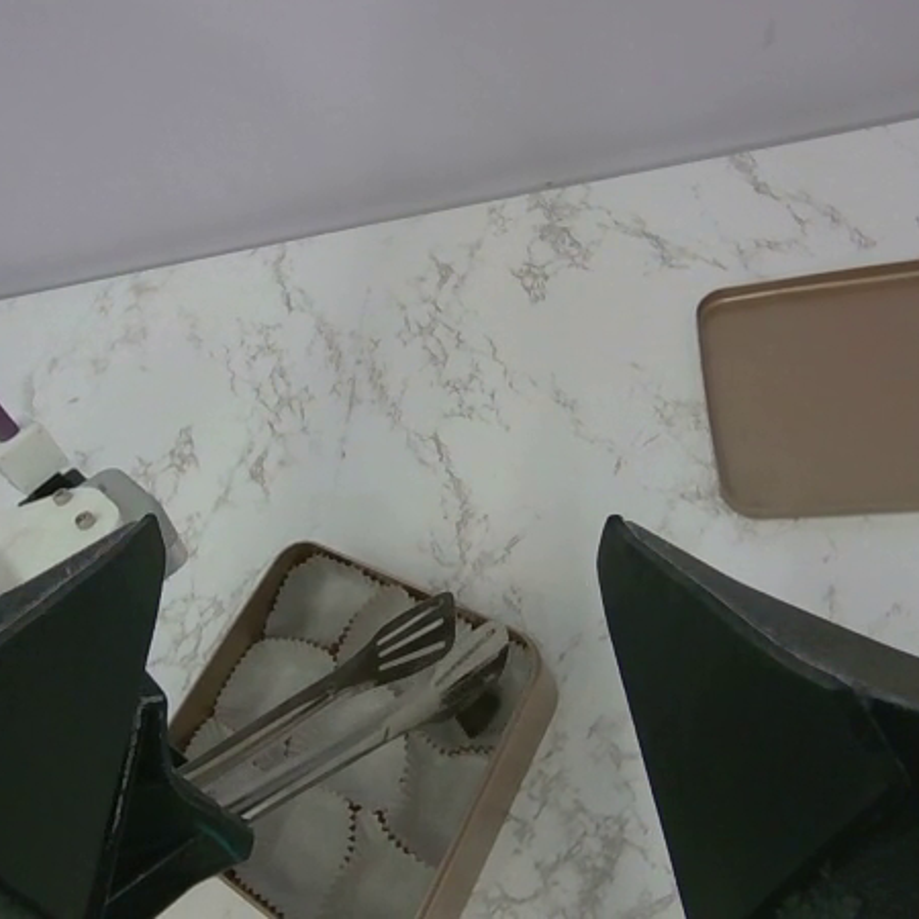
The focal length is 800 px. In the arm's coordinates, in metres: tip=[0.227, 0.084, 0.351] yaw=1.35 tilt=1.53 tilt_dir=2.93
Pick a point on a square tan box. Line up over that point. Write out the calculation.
Square tan box: at (464, 858)
Where the gripper would land: (607, 858)
Error right in the picture ~ -0.066 m
Error up in the picture ~ 0.000 m
Picture right, in the arm's axes = (cos(yaw), sin(yaw)) = (cos(1.35), sin(1.35)) = (0.219, 0.976)
Picture up, in the arm's axes = (-sin(yaw), cos(yaw)) = (-0.976, 0.219)
Move = error right * picture right + error up * picture up = -0.066 * (0.219, 0.976) + 0.000 * (-0.976, 0.219) = (-0.014, -0.064) m
New position = tip + move = (0.227, 0.084) + (-0.014, -0.064) = (0.213, 0.020) m
Length of the move = sqrt((-0.014)**2 + (-0.064)**2) = 0.066 m
Lined up before moving (within 0.02 m)? 0.066 >= 0.02, so no
